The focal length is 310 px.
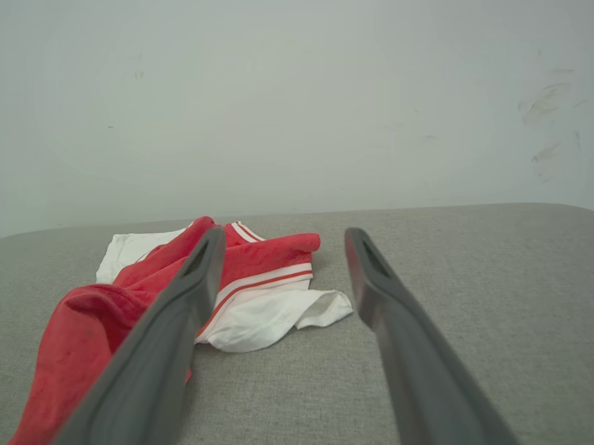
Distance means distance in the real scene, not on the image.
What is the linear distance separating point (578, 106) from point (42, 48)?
1029 mm

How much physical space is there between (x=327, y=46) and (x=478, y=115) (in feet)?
0.975

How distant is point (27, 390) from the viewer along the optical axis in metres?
0.232

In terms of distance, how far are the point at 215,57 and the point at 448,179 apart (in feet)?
1.660

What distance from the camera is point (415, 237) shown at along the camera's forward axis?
0.382 metres

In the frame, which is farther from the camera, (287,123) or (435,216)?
(287,123)

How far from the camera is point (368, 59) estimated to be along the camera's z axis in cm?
52.6

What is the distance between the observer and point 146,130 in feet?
2.059

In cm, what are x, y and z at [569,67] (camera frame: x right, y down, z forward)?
(45.2, -25.7, 49.4)

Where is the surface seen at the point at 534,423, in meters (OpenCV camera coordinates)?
(0.146, 0.124, 0.185)

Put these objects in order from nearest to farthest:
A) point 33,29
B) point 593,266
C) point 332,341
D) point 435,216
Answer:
point 332,341 < point 593,266 < point 435,216 < point 33,29

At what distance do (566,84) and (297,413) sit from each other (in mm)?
656

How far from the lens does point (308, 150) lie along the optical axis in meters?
0.610

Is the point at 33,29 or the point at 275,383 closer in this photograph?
the point at 275,383

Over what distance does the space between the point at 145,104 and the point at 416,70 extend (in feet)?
1.735

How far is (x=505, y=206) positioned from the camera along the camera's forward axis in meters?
0.461

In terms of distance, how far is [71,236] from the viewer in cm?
51.9

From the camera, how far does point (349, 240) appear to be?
0.101 metres

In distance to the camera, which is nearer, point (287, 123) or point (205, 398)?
point (205, 398)

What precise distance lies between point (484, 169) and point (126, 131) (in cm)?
74.0

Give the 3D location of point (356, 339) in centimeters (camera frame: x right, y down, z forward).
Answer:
(4.8, 9.5, 24.9)

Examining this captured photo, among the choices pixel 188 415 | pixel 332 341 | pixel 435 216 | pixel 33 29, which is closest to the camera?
pixel 188 415

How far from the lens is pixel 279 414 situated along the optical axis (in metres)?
0.204
